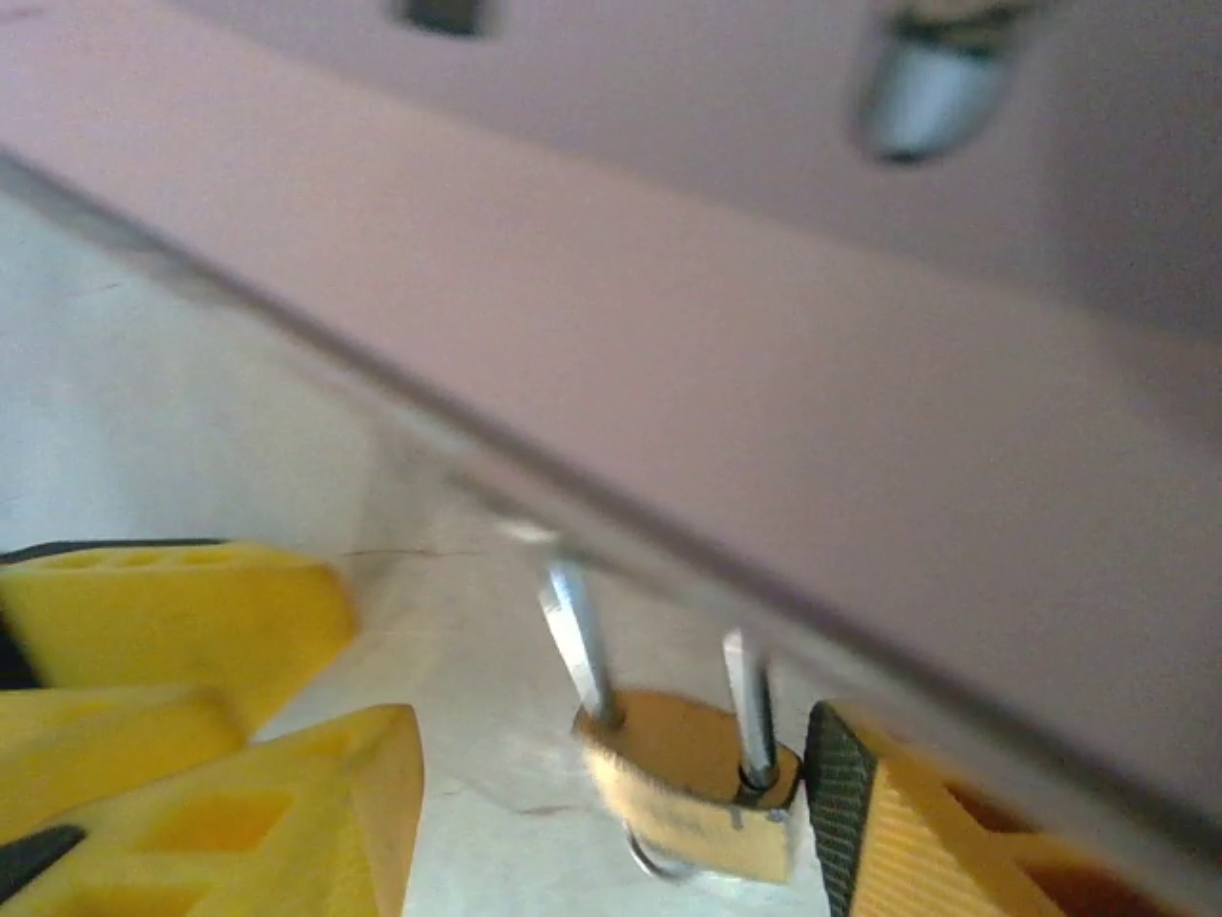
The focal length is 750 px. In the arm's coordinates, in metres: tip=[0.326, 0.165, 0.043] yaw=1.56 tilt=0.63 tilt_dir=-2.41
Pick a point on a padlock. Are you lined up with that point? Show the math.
Padlock: at (697, 765)
Where the gripper would land, going straight down: (676, 695)
Offset right in the image ~ 0.005 m
Offset up in the image ~ -0.008 m
Image right, in the arm's axes = (cos(yaw), sin(yaw)) = (cos(1.56), sin(1.56)) = (0.011, 1.000)
Image up, in the arm's axes = (-sin(yaw), cos(yaw)) = (-1.000, 0.011)
Move = offset right * image right + offset up * image up = 0.005 * (0.011, 1.000) + (-0.008) * (-1.000, 0.011) = (0.008, 0.005) m
Target = tip + move = (0.326, 0.165) + (0.008, 0.005) = (0.334, 0.170) m
Length of the move = sqrt(0.008**2 + 0.005**2) = 0.009 m
Lined up (within 0.02 m)? 0.009 < 0.02, so yes
